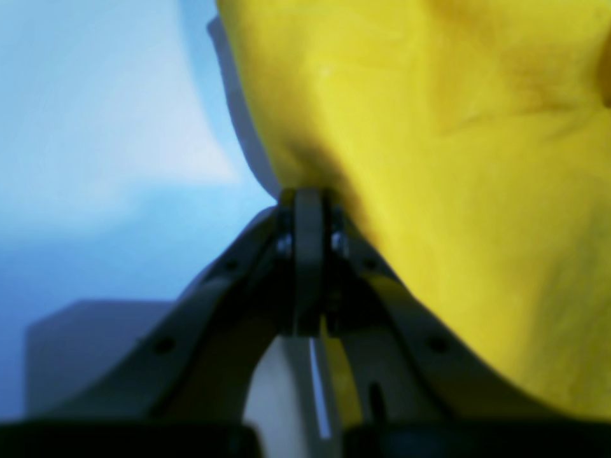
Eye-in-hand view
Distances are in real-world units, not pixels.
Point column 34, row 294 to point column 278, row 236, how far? 0.078 m.
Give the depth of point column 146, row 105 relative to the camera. 0.114 m.
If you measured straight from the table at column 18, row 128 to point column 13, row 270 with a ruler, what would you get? 0.043 m.
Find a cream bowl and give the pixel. Cream bowl not found.
